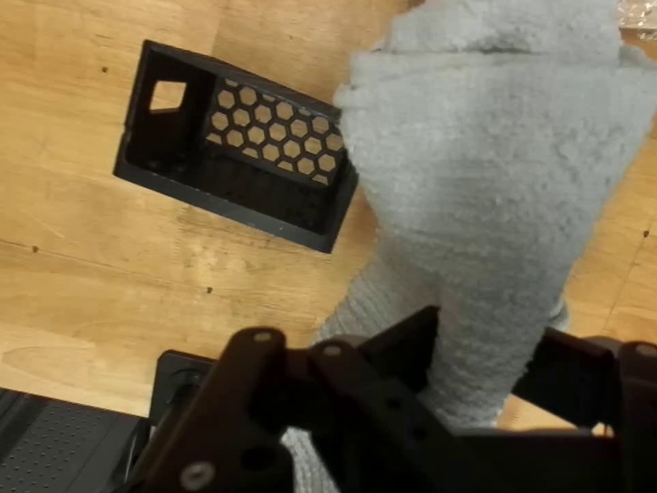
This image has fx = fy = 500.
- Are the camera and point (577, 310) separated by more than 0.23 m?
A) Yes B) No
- A
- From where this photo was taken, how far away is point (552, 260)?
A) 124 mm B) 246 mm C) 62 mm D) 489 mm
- A
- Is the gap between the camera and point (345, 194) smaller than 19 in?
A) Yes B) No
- A
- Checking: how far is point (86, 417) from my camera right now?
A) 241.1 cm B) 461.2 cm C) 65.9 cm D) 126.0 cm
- D
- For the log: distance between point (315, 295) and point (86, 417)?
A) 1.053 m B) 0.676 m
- A
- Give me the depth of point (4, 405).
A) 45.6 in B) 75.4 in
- A
